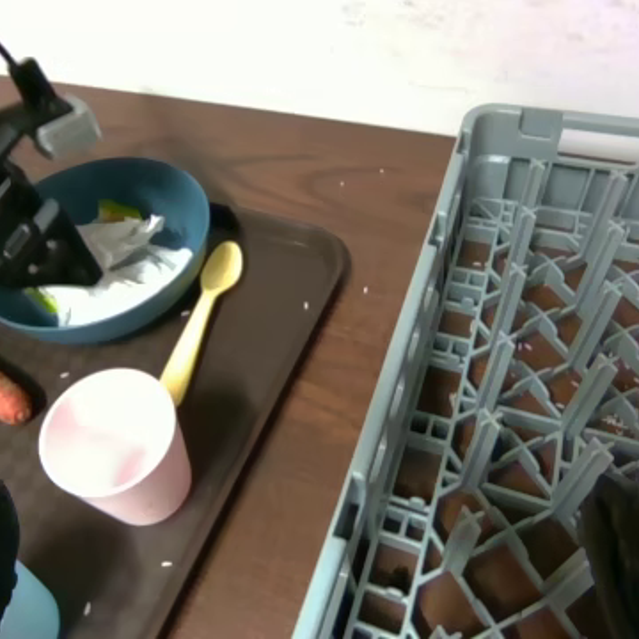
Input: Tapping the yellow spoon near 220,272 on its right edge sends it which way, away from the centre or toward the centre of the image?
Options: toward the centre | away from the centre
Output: away from the centre
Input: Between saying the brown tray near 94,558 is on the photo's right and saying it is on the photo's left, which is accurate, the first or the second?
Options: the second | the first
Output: the second
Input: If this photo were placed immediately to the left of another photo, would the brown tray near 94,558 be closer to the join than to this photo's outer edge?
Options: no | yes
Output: no
